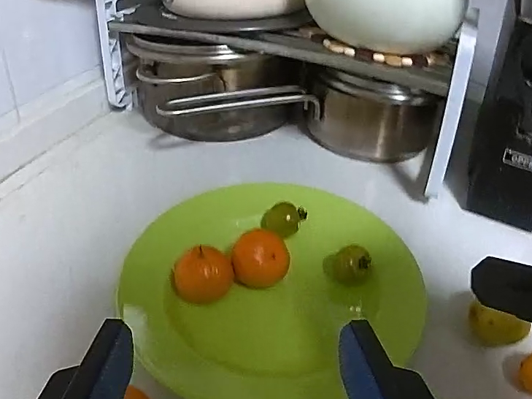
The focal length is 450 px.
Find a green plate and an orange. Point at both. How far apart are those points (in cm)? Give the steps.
Green plate: pixel (259, 352), depth ≈ 28.6 cm
Orange: pixel (259, 253), depth ≈ 31.1 cm
Gap across the image ≈ 6.3 cm
Depth gap = 31.1 − 28.6 = 2.5 cm
Straight-line distance = √(gap across the image² + depth gap²) = √(6.3² + 2.5²) = 6.8 cm
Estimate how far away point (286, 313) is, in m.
0.31
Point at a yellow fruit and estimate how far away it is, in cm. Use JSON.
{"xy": [494, 326], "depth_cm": 26.2}
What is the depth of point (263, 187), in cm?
40.0
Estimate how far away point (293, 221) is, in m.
0.36
